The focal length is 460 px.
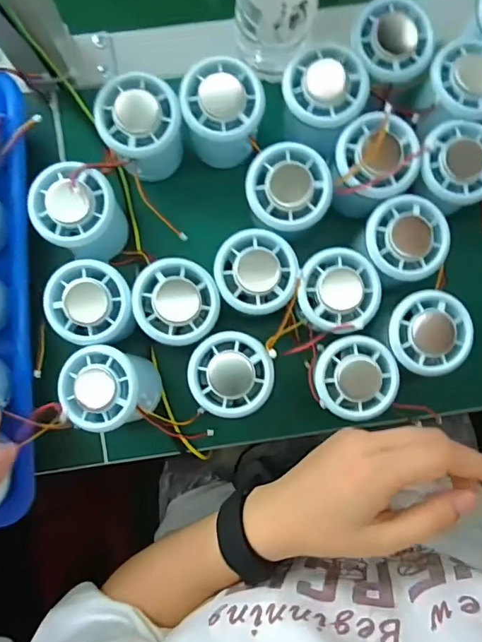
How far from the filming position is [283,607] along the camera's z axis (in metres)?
0.27

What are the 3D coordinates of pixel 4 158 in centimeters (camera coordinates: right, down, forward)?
(-17.0, -11.5, 34.7)

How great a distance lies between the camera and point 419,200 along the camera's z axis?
32.6cm

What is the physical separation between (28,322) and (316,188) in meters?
0.23

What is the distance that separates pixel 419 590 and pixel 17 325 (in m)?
0.32

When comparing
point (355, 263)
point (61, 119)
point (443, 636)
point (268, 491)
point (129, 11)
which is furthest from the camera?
point (129, 11)

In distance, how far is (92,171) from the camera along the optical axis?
0.33 meters

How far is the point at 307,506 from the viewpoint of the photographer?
0.27 metres

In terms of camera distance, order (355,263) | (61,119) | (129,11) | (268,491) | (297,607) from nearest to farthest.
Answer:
(297,607)
(268,491)
(355,263)
(61,119)
(129,11)

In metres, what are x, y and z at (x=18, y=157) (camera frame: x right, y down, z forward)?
(-0.161, -0.117, 0.349)

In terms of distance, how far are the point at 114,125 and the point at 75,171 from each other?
0.04 m

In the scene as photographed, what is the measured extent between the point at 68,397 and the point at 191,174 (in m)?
0.20

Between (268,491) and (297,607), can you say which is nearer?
(297,607)

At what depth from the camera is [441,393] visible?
391 mm

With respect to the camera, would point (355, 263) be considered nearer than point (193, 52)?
Yes

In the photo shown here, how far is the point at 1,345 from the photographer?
355mm

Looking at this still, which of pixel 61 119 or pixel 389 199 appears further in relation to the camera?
pixel 61 119

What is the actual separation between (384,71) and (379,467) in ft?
0.88

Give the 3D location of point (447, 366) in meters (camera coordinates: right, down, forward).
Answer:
(0.142, 0.032, 0.314)

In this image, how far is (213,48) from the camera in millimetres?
422

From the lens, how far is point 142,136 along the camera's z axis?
33.0 centimetres

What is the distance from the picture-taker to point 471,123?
0.34 m

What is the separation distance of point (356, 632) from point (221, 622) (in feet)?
0.26
